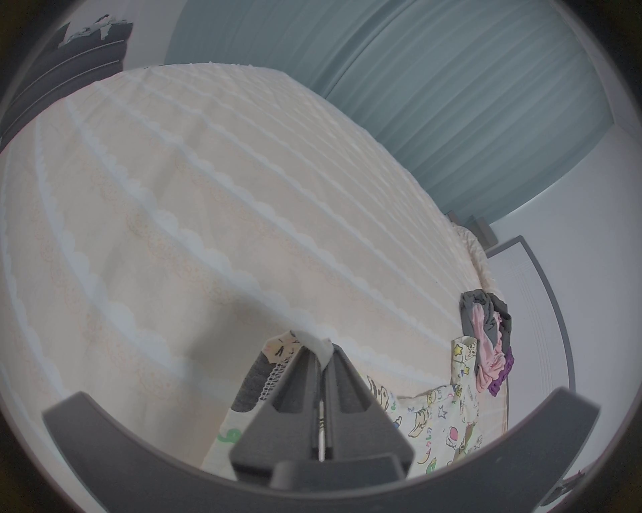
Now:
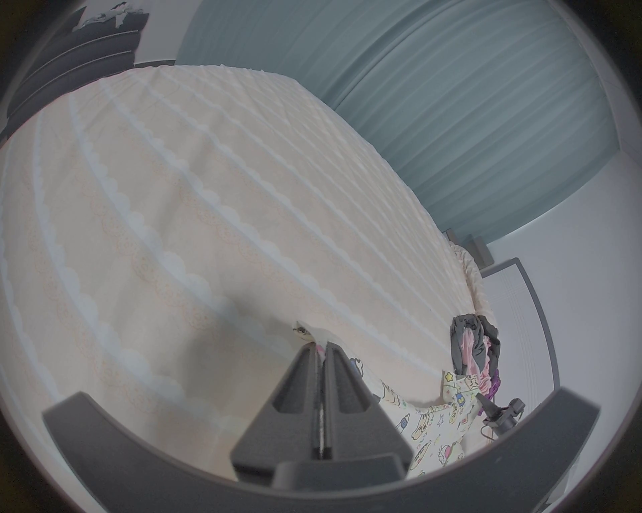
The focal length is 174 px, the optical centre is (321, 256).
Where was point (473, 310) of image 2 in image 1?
[481, 287]
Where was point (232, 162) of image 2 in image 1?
[225, 138]
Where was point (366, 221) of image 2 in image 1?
[363, 193]
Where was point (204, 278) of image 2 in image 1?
[197, 233]
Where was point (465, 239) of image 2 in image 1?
[467, 221]
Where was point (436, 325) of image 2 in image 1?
[444, 298]
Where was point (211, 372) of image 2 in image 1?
[200, 327]
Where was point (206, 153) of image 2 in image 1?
[200, 131]
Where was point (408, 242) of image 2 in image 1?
[409, 217]
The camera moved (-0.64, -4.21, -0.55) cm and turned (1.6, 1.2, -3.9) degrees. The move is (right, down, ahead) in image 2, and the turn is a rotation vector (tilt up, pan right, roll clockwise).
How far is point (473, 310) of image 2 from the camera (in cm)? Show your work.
Match in image 1: (481, 287)
Lens distortion: too large to triangulate
Estimated depth ≈ 73.2 cm
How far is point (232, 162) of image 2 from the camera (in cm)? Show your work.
Match in image 1: (225, 138)
Lens distortion: too large to triangulate
Estimated depth ≈ 20.4 cm
